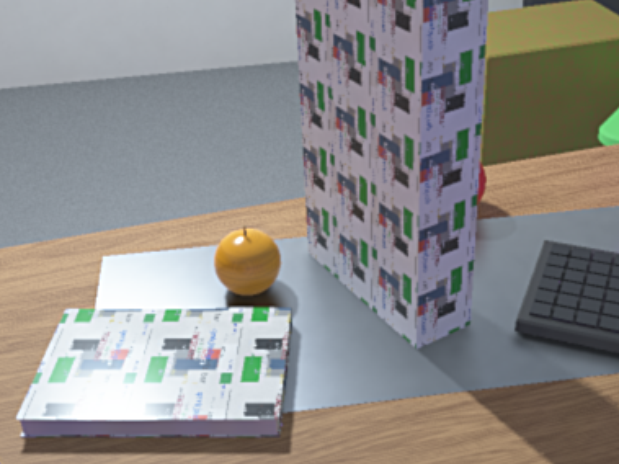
camera distance: the surface at [365, 211] less than the surface at [51, 205]? True or false? true
How far from the camera would you say the surface at [182, 255] is? 903 mm
From where this photo was taken, how far away is the book at [162, 374]? 731 mm
